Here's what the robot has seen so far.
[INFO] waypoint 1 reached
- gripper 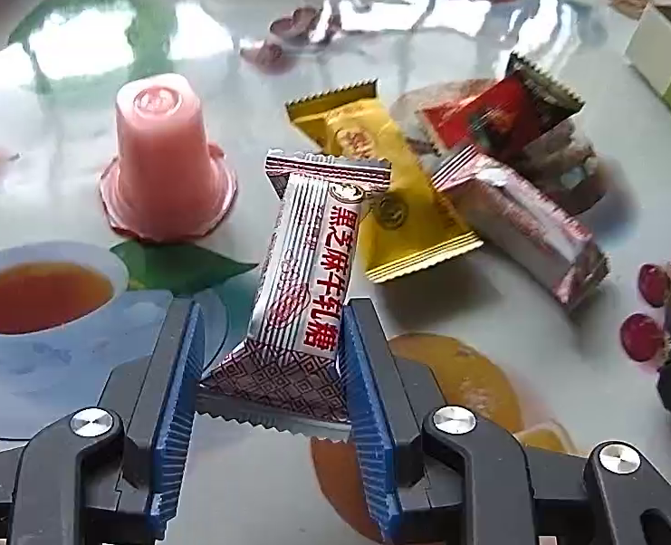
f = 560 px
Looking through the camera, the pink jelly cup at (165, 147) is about 15.3 cm away.
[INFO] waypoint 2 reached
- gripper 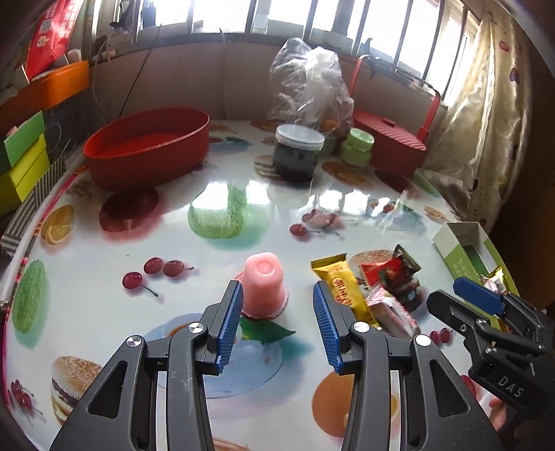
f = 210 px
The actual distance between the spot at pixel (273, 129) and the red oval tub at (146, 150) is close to 29.4 cm.
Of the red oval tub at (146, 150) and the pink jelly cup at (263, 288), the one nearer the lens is the pink jelly cup.
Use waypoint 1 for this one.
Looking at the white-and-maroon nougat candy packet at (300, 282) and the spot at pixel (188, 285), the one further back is the spot at pixel (188, 285).
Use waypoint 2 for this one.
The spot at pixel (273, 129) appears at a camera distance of 42.5 cm.
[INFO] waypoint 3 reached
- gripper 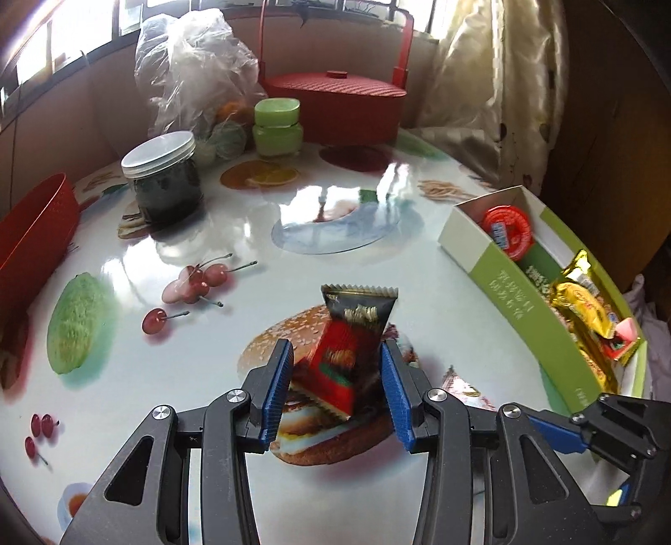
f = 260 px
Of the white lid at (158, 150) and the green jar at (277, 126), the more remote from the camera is the green jar.
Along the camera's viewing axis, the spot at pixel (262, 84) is 26.2 cm out.
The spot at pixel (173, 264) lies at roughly 15.9 cm from the camera.
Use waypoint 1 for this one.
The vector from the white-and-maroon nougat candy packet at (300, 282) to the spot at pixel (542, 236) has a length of 9.3 cm.
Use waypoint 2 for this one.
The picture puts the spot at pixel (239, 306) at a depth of 10.6 cm.
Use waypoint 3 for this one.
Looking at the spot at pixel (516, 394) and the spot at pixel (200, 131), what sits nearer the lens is the spot at pixel (516, 394).
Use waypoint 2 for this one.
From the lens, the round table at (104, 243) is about 17.3 cm away.
